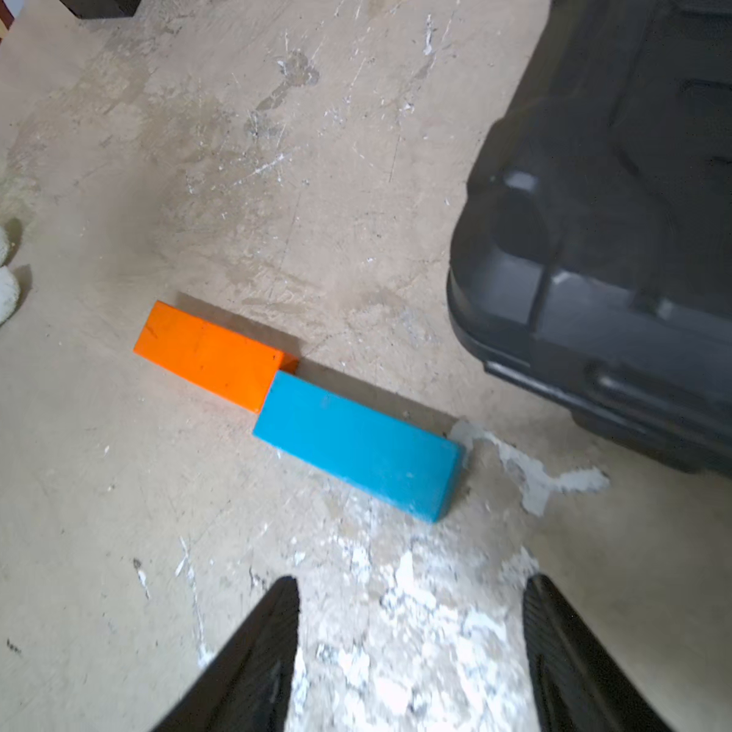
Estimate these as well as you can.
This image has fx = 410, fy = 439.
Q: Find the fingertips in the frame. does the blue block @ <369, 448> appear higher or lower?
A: higher
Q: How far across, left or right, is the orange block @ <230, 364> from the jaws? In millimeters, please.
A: 85 to the left
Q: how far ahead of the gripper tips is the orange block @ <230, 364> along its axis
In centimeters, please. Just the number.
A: 11
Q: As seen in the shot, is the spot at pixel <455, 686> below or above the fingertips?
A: below
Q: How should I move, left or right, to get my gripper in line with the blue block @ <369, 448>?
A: left
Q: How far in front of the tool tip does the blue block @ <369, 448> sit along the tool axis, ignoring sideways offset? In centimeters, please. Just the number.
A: 7
